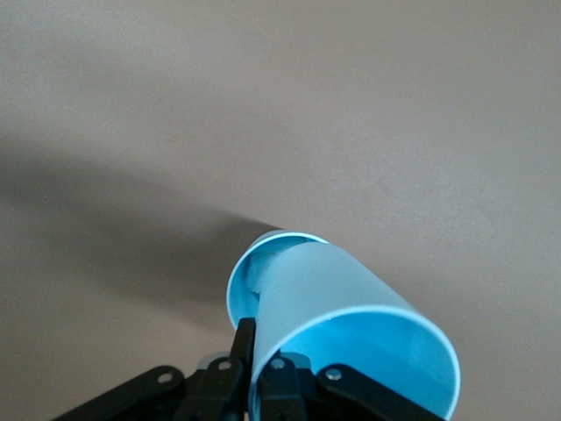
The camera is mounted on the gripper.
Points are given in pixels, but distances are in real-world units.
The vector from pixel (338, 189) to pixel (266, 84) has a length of 99 mm.
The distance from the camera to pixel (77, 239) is 261 mm.
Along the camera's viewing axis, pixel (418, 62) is 271 mm out.
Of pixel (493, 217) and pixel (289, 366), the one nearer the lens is pixel (289, 366).
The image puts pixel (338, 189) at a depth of 275 mm.
